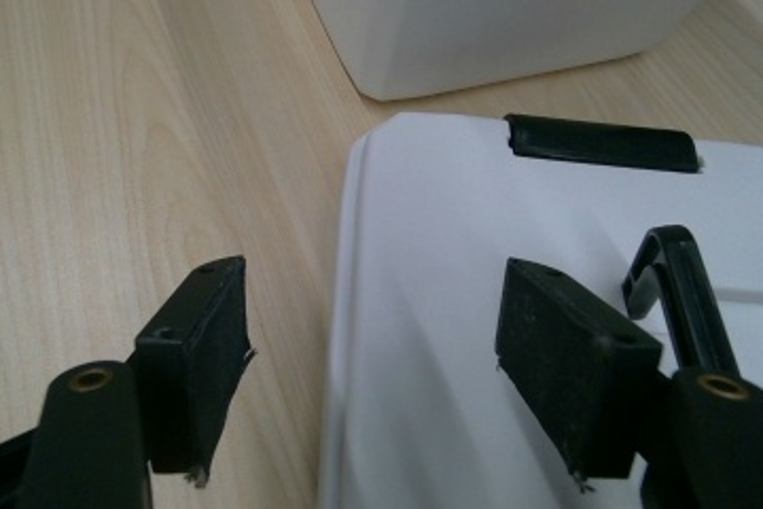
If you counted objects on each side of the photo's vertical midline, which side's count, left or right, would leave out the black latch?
left
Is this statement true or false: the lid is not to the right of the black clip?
true
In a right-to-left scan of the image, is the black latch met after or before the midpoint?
before
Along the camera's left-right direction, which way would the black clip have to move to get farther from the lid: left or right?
right
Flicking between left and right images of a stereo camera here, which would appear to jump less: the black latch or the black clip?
the black latch
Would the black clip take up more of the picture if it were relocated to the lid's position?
no
